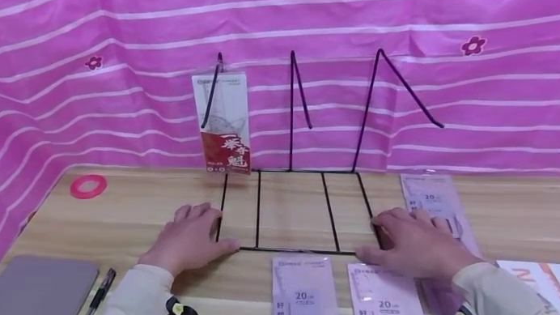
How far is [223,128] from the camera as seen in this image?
0.61 metres

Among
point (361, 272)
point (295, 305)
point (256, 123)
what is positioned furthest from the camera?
point (256, 123)

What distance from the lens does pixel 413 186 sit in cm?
74.1

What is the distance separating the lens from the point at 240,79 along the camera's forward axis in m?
0.56

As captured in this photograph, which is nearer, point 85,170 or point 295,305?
point 295,305

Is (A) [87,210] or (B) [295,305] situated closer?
(B) [295,305]

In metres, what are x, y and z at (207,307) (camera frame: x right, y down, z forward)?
(-0.099, 0.223, 0.509)

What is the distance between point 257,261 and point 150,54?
0.39m

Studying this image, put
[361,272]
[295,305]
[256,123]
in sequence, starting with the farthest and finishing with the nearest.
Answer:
[256,123] → [361,272] → [295,305]

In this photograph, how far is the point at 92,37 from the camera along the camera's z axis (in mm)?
551

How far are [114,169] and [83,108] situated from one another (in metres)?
0.16

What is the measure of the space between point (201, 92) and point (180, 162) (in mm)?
229

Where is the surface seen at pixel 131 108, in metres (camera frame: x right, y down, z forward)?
(-0.270, -0.099, 0.650)

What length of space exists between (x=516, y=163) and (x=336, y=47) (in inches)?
16.17

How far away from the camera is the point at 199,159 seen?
731 millimetres

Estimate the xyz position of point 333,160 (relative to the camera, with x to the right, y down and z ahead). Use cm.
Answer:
(9.8, 0.4, 74.9)

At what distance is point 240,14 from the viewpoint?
55.4cm

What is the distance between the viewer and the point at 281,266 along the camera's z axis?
57.0 centimetres

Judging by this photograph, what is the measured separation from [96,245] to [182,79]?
12.84 inches

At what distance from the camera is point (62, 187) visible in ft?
2.23

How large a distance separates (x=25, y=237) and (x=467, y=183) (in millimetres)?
773

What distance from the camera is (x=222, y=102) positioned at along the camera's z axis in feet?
1.90

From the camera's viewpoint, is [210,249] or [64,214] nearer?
[210,249]
